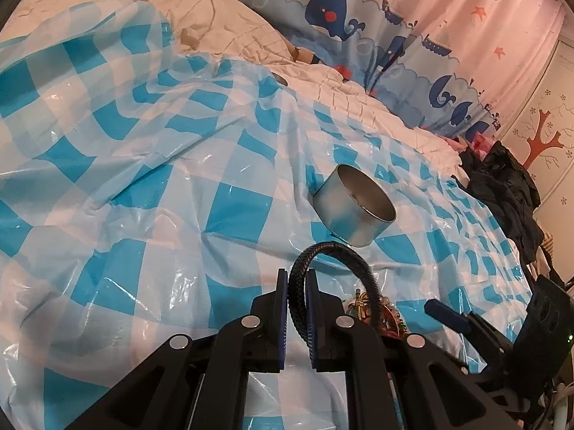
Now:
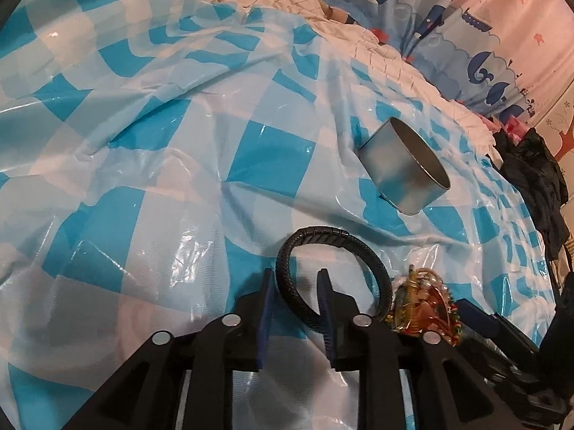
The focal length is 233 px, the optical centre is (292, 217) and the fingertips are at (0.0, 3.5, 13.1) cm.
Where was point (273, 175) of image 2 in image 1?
[240, 226]
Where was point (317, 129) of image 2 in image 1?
[274, 185]
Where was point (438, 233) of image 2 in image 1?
[387, 260]
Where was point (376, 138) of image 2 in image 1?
[327, 184]
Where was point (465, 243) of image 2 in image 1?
[417, 265]
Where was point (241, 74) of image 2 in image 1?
[212, 140]
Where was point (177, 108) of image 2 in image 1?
[162, 172]
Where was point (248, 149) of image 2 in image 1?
[220, 206]
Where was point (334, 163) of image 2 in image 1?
[288, 213]
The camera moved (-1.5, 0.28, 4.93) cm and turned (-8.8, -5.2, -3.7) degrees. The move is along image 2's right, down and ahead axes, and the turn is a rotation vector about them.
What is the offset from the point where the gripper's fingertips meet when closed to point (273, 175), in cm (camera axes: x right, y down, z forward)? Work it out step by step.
In image 1: (240, 226)
Lens distortion: small
Corrected for the turn = (240, 226) rotated by (8.8, 5.2, 3.7) degrees = (262, 188)
Shift in y = 188 - 175 = 13 px
Pixels from centre = 188 - 217 = -29 px
Depth = (focal length × move down - pixels from centre × move ahead) / shift = (233 × 0.28 - (-29) × 4.93) / 13 = (65.24 - (-142.97)) / 13 = 208.21 / 13 = 16.0 cm
Right of the camera ≈ -1.4 cm
Down from the camera ≈ -3.0 cm
From the fingertips = (right, down, depth) - fingertips = (-1.4, -3.0, 16.0) - (0.0, 3.5, 13.1) = (-1.4, -6.5, 2.9) cm
Between the fingers? no
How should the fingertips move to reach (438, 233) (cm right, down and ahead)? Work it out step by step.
In image 1: (387, 260)
Lens distortion: too large to triangulate
Depth ≈ 20.6 cm
Right of the camera ≈ 15.0 cm
Down from the camera ≈ 1.6 cm
From the fingertips = (right, down, depth) - fingertips = (15.0, 1.6, 20.6) - (0.0, 3.5, 13.1) = (15.0, -1.9, 7.5) cm
Between the fingers? no
